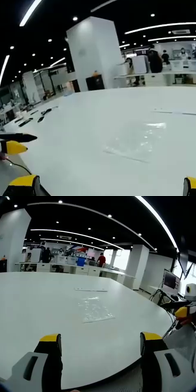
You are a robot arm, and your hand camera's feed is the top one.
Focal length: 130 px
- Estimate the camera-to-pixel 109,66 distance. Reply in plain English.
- From the lens, pixel 109,66 is about 3.28 meters away.
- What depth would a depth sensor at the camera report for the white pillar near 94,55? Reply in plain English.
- From the lens, the white pillar near 94,55 is about 3.15 meters away.
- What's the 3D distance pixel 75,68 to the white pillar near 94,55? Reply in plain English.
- The vector from pixel 75,68 to the white pillar near 94,55 has a length of 0.78 meters.
